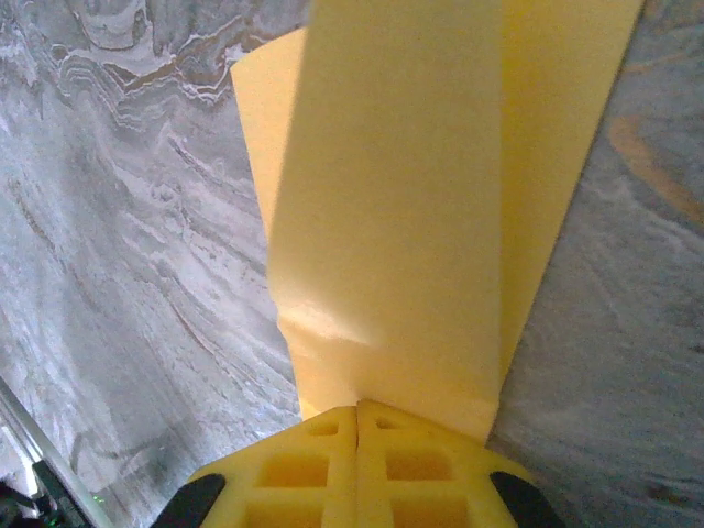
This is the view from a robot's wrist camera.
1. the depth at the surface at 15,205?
25.3 cm
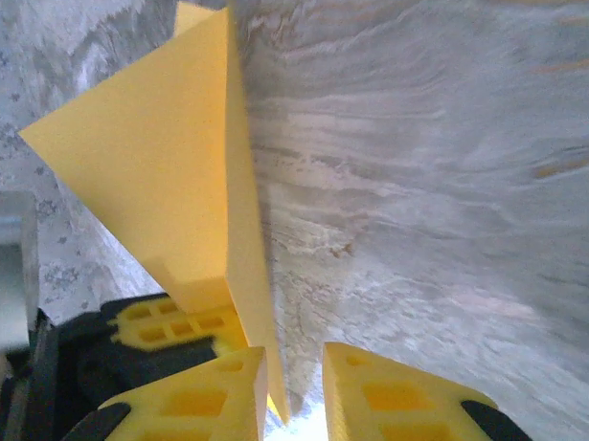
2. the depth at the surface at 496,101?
8.7 cm
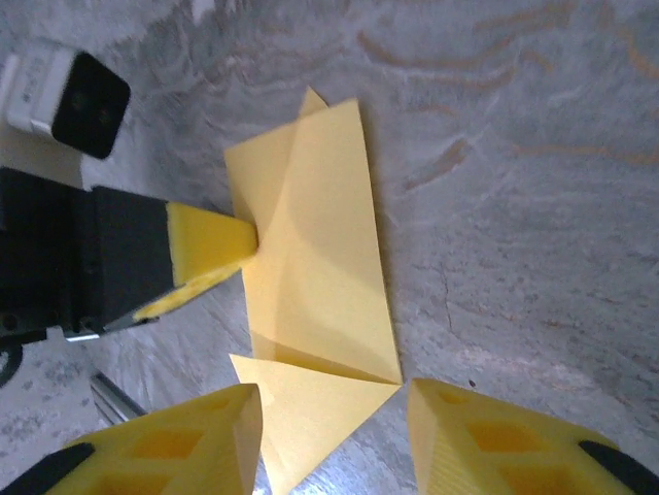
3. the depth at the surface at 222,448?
6.6 cm
